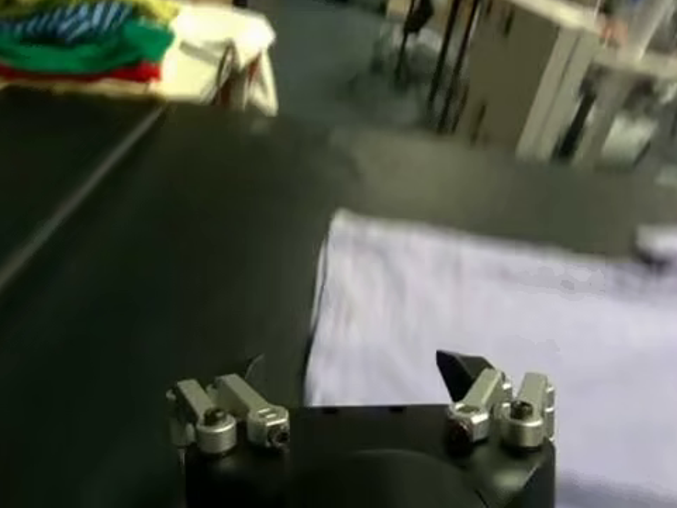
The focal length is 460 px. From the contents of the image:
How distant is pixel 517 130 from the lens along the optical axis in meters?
1.35

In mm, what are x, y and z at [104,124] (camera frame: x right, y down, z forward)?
(-286, -158, 562)

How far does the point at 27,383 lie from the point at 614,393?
1.342 feet

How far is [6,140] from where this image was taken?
1.619 feet

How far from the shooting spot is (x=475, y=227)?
531 mm

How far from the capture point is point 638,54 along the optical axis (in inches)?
51.37

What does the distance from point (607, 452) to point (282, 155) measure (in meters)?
0.46

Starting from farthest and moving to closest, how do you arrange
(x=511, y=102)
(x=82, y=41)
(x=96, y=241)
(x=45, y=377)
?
(x=511, y=102)
(x=82, y=41)
(x=96, y=241)
(x=45, y=377)

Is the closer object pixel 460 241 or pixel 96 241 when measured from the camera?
pixel 96 241

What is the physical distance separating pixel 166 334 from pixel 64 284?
3.65 inches

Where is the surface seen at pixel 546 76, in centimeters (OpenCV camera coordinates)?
(55.3, -47.0, 122.4)

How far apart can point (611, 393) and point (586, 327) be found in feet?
0.24

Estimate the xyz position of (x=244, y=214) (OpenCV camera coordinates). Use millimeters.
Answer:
(-95, -40, 465)

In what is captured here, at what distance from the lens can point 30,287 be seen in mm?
335

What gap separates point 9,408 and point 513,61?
152.1 centimetres

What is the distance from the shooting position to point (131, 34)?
63.4cm

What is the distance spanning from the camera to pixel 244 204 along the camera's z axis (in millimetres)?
479

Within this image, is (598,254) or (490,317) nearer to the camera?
(490,317)

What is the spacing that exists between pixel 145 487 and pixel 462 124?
1790mm

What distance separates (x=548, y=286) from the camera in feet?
1.51

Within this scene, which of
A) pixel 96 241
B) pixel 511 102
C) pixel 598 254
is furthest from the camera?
pixel 511 102

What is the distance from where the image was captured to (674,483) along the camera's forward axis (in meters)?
0.30

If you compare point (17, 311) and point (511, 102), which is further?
point (511, 102)
